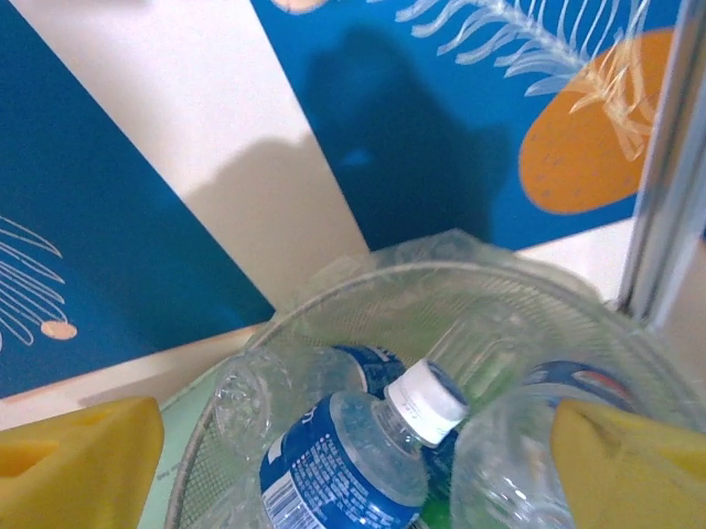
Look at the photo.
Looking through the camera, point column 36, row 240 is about 0.370 meters away.
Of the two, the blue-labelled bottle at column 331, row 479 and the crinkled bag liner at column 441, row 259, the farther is the crinkled bag liner.
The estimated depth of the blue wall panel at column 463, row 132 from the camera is 0.328 meters.
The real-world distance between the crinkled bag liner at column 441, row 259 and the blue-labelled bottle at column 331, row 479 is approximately 0.147 meters.
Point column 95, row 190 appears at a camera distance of 0.337 meters.
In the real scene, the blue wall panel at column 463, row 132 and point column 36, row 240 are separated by 0.368 meters, point to point.
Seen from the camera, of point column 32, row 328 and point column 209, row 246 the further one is point column 32, row 328.
